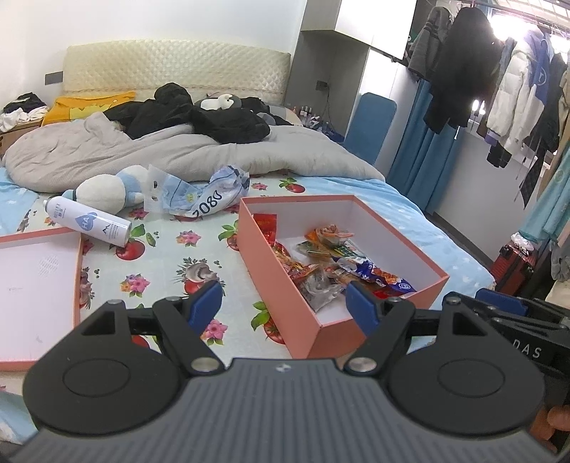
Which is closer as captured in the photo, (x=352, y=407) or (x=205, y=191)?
(x=352, y=407)

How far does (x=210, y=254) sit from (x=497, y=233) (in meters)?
2.304

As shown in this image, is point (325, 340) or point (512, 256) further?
point (512, 256)

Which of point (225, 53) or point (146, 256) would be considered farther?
point (225, 53)

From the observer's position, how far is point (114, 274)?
436 mm

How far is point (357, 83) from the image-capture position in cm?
186.3

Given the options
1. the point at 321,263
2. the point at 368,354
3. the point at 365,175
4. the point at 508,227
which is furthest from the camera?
the point at 508,227

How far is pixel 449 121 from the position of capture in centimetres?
140.4

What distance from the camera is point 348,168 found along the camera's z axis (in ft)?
3.460

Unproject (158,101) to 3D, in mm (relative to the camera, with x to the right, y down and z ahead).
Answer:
(-610, -584, 1073)

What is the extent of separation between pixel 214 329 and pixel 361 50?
2.155m

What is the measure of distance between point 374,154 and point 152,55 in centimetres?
181.0

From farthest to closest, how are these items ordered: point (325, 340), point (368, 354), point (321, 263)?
point (321, 263), point (325, 340), point (368, 354)

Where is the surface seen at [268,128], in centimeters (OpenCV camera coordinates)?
(-7.9, -41.9, 112.3)

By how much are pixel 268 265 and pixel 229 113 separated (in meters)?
0.900

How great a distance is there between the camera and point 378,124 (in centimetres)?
178.0

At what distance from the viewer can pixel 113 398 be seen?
0.040 metres

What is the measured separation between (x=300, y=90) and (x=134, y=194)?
1.953 metres

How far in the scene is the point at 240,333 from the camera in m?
0.405

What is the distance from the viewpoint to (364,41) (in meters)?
1.600

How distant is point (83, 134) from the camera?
0.832 meters

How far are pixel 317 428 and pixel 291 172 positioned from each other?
3.232 feet

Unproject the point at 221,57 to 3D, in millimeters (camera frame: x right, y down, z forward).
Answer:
(-493, -1261, 1696)
